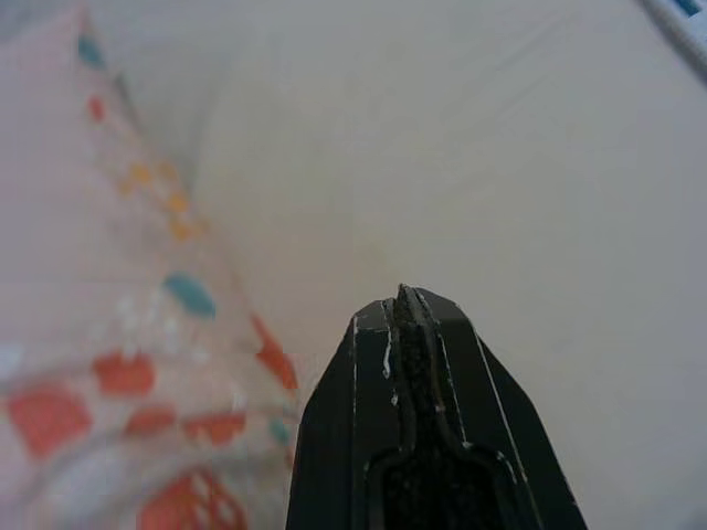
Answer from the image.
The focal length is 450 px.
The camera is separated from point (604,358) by 7 inches.
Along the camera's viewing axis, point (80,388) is 5 inches out.
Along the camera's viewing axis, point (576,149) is 8 inches out.
